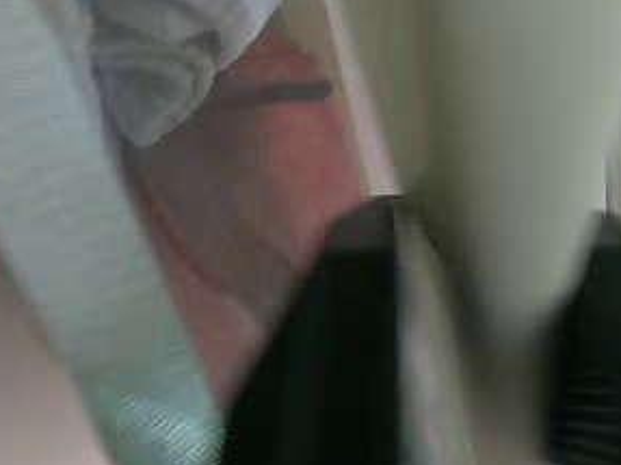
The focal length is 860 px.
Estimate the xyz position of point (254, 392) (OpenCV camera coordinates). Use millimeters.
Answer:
(-4, 12, 69)

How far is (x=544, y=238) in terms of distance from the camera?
7.4 cm

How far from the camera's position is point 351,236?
7.5 centimetres

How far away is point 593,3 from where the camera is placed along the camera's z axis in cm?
6.6

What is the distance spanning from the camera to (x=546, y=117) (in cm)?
7.1

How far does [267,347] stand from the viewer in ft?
0.232

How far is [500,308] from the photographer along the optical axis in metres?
0.076

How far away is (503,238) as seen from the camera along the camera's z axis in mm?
74

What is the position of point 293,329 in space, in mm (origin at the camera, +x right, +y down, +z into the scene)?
(-1, 8, 70)

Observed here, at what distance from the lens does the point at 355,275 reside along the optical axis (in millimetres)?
72

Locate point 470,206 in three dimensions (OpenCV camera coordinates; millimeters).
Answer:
(14, -2, 74)

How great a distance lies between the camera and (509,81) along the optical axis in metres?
0.069
